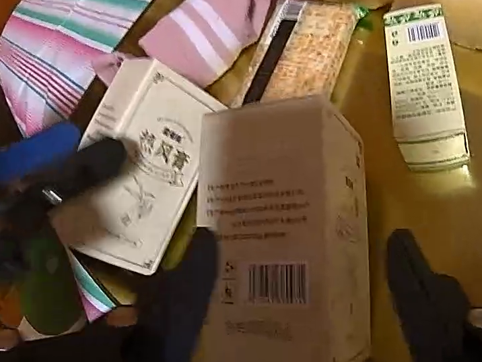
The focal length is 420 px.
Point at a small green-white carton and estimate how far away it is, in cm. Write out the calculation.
Location: (425, 88)
Endpoints: (390, 93), (459, 84)
Span in the image = √((459 - 390)² + (93 - 84)²) = 70 px
Physical span ≈ 2.9 cm
Distance from the camera = focal length × physical span / span in the image = 420 × 2.9 / 70 = 17.4 cm
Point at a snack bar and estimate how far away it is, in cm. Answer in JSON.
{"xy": [311, 51], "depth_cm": 21.6}
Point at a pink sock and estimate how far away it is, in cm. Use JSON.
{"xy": [207, 27], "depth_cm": 23.3}
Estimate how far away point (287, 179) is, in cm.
13.1
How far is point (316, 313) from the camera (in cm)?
11.4
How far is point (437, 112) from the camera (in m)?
0.160
